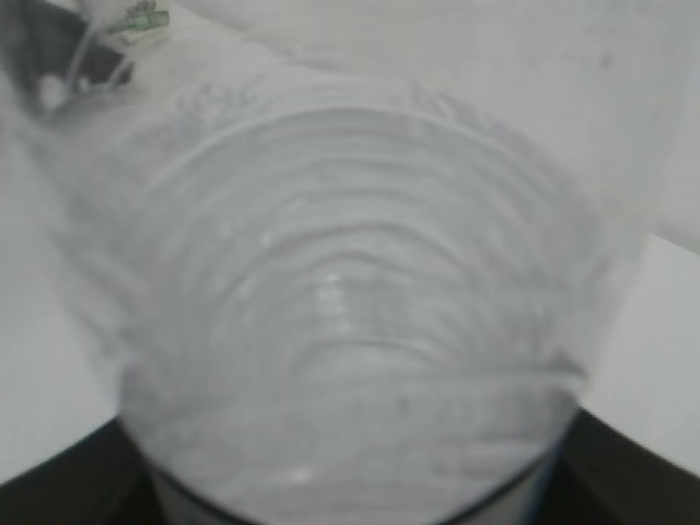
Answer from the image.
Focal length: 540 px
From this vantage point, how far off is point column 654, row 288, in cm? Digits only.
33.9
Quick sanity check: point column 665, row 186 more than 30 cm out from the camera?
Yes
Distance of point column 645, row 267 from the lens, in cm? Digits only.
35.3
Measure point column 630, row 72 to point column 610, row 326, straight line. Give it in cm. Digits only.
16.1
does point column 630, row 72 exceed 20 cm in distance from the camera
Yes
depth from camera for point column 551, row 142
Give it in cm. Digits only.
39.9
